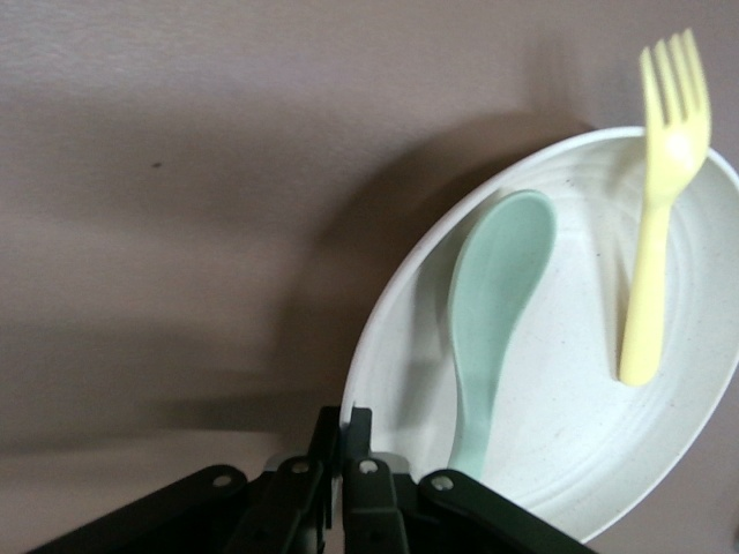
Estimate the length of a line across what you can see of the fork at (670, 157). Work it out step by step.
True size ≈ 14.6 cm
Edges: (656, 370), (679, 36)
Size in the image = √((679 − 656)² + (370 − 36)²) = 335 px
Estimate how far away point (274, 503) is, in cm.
10.0
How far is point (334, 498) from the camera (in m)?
0.134
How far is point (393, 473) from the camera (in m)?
0.126
